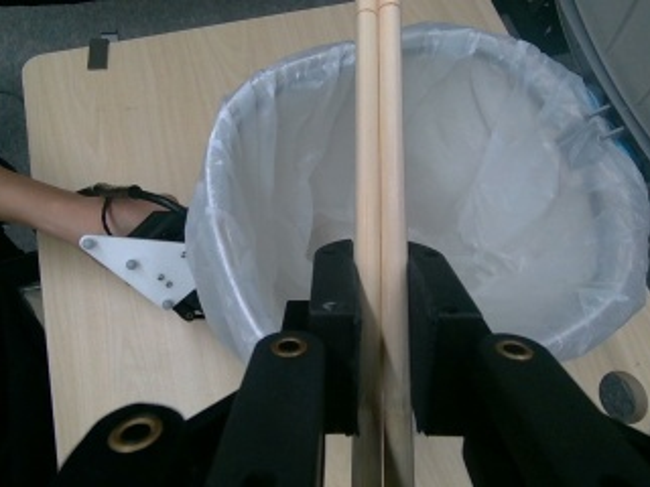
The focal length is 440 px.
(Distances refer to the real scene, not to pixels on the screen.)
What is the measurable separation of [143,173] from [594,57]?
41.9 centimetres

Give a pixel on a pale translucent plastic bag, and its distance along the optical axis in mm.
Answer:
(531, 193), 265 mm

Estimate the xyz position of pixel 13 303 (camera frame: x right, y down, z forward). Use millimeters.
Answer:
(-351, 68, 498)

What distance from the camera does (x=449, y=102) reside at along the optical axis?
0.295 m

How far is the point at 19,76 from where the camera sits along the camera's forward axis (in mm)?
1268

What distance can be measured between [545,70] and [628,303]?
0.133 meters

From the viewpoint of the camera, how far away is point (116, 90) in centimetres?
50.8

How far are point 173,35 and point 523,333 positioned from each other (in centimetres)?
52.8

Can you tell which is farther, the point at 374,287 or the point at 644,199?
the point at 644,199

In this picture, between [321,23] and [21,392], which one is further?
[321,23]

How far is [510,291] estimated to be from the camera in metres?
0.280

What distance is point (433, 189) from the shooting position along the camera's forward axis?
1.230 ft

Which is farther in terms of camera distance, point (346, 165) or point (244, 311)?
point (346, 165)

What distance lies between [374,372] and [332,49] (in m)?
0.199

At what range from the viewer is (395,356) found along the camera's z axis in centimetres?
9.1

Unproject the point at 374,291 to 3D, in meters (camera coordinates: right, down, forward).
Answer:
(0.011, 0.010, 0.095)

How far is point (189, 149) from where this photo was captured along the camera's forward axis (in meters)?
0.490

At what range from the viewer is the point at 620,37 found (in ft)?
0.668
